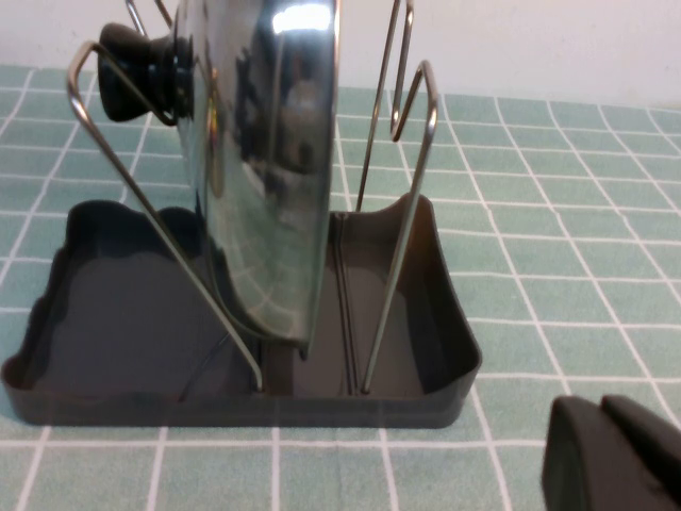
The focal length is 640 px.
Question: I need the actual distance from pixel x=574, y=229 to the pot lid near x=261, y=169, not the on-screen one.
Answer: ~34.3 centimeters

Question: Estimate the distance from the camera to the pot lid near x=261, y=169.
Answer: Estimated at 18.4 centimeters.

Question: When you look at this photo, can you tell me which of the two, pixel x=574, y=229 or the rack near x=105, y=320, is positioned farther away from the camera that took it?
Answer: pixel x=574, y=229

